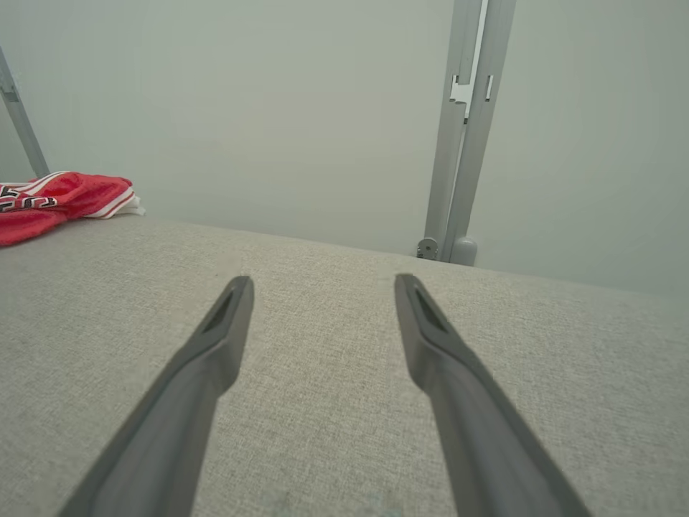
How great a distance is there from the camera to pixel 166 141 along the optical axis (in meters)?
0.711

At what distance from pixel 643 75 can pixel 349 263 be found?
0.463 metres

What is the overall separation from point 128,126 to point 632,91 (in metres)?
0.877

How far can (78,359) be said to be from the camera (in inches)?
8.83

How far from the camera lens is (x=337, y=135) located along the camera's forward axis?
0.614m

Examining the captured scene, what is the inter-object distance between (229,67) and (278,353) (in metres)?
0.564

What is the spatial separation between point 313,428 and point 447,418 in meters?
0.137

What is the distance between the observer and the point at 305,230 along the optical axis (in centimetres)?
72.9

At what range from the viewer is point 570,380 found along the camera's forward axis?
22.7 centimetres

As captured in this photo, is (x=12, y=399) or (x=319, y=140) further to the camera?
(x=319, y=140)

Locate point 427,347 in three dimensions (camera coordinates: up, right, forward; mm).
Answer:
(-20, 19, 83)

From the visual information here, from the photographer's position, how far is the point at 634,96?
486 millimetres

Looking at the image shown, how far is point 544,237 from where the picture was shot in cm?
61.5

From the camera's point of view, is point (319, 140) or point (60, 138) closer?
point (319, 140)

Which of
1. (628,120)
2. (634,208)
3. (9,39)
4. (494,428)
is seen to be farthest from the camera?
(9,39)

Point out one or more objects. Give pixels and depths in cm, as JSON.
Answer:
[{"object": "garment", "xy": [7, 212], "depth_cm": 36.1}, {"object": "metal post", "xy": [463, 136], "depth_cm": 57.1}]

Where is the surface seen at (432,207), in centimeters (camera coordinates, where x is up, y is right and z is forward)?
(8.8, 15.2, 63.7)

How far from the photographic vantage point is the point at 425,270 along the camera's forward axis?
34.8 cm
